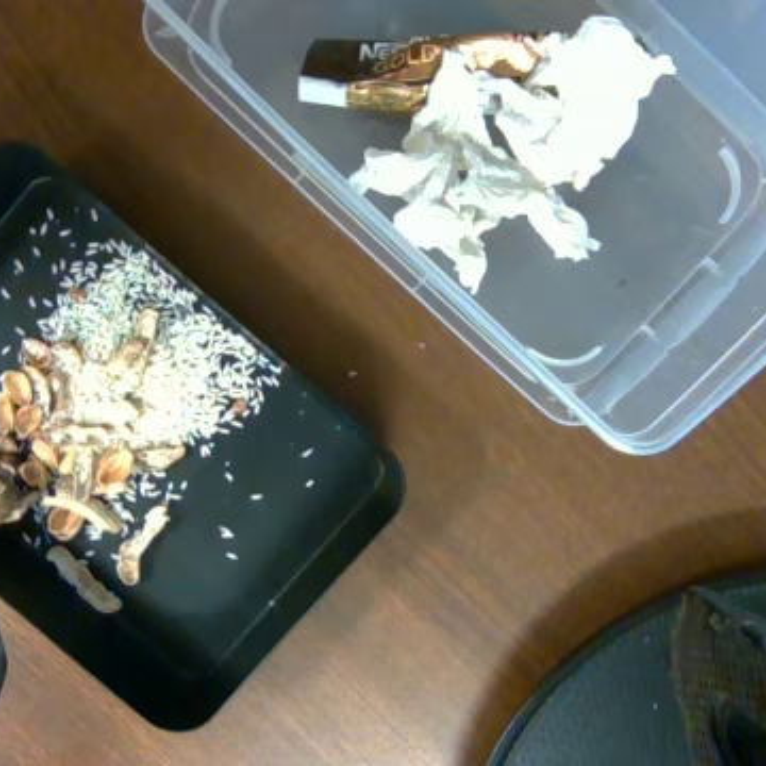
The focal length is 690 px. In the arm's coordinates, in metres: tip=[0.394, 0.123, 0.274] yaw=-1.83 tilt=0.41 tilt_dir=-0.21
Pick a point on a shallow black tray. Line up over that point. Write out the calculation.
Shallow black tray: at (173, 650)
Spot straight below the gripper: (352, 427)
Offset right in the image ≈ -0.098 m
Offset up in the image ≈ -0.126 m
Image right, in the arm's axes = (cos(yaw), sin(yaw)) = (cos(-1.83), sin(-1.83)) = (-0.256, -0.967)
Image up, in the arm's axes = (-sin(yaw), cos(yaw)) = (0.967, -0.256)
Move = offset right * image right + offset up * image up = -0.098 * (-0.256, -0.967) + (-0.126) * (0.967, -0.256) = (-0.097, 0.127) m
Target = tip + move = (0.394, 0.123) + (-0.097, 0.127) = (0.297, 0.250) m
Length of the move = sqrt((-0.097)^2 + 0.127^2) = 0.160 m
Lined up already (within 0.02 m)? 0.160 >= 0.02, so no
